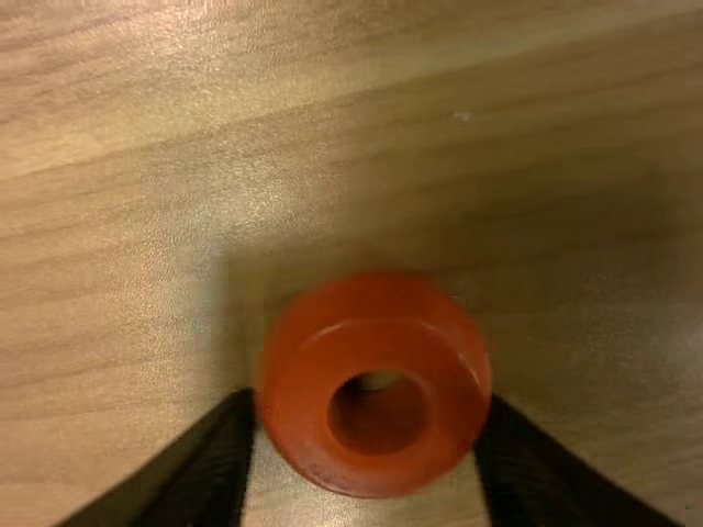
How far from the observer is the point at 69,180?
7.8cm

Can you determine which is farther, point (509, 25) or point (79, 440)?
point (79, 440)

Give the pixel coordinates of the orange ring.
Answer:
[302,384]

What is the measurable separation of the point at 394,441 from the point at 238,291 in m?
0.04

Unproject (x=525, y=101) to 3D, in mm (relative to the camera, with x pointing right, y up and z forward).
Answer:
(30, 29, 77)

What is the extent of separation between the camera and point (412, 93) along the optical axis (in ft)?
0.25

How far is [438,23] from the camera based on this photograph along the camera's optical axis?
72 mm

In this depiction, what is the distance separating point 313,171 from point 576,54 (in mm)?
50

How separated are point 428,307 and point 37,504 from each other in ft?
0.34

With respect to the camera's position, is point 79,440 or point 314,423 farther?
point 79,440

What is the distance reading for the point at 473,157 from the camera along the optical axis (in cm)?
7.9

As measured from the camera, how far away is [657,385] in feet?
0.31

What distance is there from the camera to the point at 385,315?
0.07 metres

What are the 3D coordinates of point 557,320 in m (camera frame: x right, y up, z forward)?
(0.043, -0.012, 0.090)

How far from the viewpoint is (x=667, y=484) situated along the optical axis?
0.10 meters

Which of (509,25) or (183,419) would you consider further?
(183,419)

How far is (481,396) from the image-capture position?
73mm

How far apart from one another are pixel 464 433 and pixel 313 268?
0.04 metres
